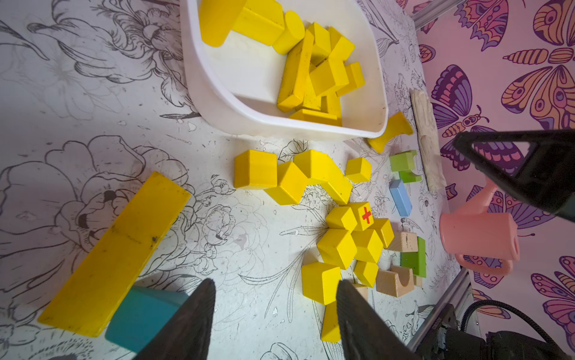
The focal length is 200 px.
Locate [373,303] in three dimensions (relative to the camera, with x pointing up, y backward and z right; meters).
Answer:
(-0.173, -0.295, 0.140)

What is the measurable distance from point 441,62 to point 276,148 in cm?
69.1

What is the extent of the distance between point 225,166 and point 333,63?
0.169m

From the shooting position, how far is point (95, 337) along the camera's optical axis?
0.402ft

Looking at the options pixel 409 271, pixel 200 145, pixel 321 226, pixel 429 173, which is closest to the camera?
pixel 200 145

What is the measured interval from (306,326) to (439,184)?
51.2cm

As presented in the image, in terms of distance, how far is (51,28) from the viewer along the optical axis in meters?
0.130

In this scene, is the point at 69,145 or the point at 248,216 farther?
the point at 248,216

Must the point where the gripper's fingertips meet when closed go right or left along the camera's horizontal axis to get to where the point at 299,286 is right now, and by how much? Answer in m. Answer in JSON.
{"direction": "right", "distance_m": 0.023}

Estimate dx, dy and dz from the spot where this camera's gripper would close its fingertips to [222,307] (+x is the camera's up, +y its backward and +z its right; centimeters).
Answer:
(-5.2, -7.3, -4.6)

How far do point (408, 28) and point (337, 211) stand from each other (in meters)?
0.622

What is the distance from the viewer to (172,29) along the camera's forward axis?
0.177m

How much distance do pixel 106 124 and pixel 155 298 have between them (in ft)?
0.378

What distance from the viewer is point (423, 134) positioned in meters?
0.499

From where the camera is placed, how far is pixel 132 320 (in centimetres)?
12.5

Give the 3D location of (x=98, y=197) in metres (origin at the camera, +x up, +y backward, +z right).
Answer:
(-0.013, -0.132, -0.117)

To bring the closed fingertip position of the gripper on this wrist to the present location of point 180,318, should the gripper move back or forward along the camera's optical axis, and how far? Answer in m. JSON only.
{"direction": "back", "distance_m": 0.025}

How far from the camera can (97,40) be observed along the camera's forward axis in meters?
0.144

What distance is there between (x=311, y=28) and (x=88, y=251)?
0.959 ft

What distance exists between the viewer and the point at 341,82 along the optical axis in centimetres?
23.9

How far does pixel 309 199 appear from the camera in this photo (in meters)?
0.247

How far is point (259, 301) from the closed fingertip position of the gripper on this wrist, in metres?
0.112

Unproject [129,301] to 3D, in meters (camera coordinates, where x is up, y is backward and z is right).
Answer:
(-0.074, -0.128, -0.094)

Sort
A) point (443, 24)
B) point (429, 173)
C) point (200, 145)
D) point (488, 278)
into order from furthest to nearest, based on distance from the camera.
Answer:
1. point (443, 24)
2. point (488, 278)
3. point (429, 173)
4. point (200, 145)

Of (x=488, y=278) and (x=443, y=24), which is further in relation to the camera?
(x=443, y=24)

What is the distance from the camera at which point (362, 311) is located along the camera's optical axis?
0.073 metres

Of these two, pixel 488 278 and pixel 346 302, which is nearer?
pixel 346 302
